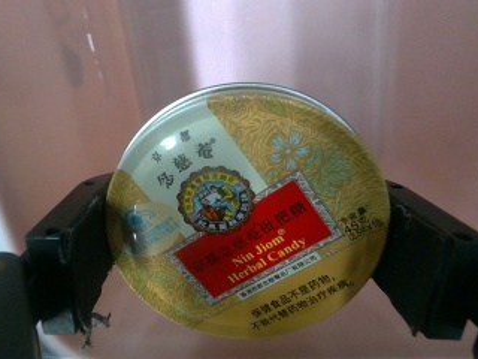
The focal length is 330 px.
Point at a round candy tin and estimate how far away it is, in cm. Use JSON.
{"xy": [250, 202], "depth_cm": 7.8}
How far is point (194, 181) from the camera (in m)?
0.077
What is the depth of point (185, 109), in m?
0.072
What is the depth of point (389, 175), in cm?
19.8
